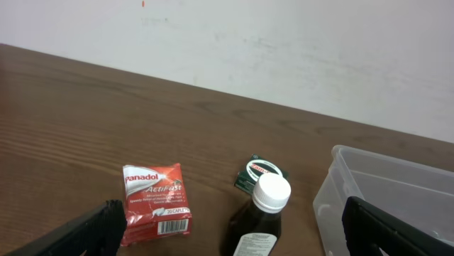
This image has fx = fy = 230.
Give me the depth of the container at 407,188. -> 32.4 cm.
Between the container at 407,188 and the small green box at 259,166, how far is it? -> 21.1 cm.
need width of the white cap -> 2.9 cm.
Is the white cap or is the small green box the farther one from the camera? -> The small green box.
